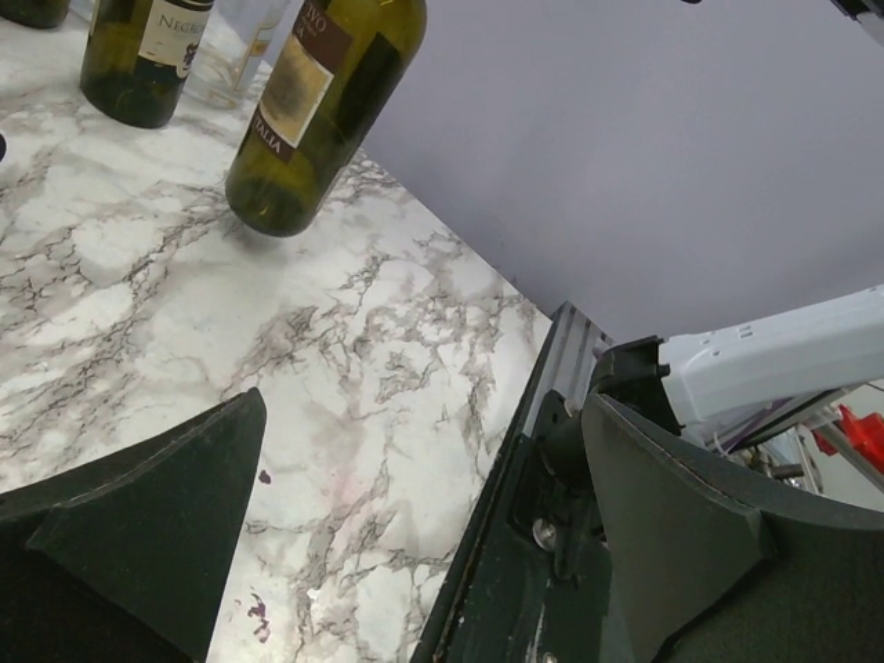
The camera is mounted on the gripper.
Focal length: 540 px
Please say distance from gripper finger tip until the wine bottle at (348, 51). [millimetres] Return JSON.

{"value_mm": 276}

